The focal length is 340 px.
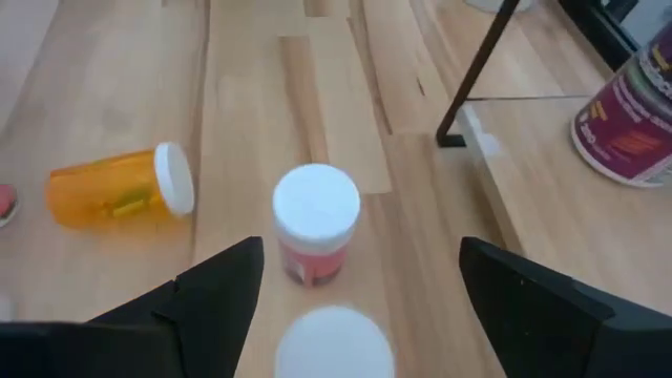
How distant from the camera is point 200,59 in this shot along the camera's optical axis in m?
0.29

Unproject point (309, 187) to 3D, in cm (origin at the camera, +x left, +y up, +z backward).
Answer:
(1.1, 0.1, -15.1)

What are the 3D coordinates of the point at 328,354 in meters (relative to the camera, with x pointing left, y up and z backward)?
(0.003, -0.062, -0.128)

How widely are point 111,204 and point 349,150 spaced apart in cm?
15.7

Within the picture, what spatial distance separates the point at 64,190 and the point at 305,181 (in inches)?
5.60

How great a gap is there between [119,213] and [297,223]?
0.13 metres

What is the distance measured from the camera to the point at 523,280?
0.08 m

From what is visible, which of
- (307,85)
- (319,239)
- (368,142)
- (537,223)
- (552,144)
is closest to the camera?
(319,239)

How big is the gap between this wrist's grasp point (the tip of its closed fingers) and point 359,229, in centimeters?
11.7

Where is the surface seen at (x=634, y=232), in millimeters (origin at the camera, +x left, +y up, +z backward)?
(-167, -24, -189)

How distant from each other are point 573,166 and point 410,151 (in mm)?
106

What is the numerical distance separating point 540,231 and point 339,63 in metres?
0.21

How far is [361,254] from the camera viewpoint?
0.22 metres

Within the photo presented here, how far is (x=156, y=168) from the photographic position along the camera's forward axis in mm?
187

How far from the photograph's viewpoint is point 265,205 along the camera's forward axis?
23.0 cm

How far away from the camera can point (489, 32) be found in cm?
18.8

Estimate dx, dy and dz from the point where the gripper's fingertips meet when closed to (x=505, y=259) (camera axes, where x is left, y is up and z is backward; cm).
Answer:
(-3.3, 0.1, 2.3)

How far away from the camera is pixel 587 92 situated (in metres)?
0.31

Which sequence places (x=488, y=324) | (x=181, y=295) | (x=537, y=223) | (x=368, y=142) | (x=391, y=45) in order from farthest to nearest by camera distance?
1. (x=391, y=45)
2. (x=368, y=142)
3. (x=537, y=223)
4. (x=488, y=324)
5. (x=181, y=295)

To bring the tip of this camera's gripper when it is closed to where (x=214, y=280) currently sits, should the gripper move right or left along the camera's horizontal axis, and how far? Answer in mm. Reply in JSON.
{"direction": "left", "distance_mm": 37}

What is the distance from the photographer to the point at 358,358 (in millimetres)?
128

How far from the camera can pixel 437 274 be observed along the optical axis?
0.704ft

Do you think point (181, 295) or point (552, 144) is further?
point (552, 144)

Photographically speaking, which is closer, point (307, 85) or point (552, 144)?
point (552, 144)

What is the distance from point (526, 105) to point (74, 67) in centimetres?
35.4

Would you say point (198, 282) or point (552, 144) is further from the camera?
point (552, 144)

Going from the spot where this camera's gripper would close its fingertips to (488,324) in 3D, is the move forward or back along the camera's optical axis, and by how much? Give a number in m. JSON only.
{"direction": "back", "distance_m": 0.019}
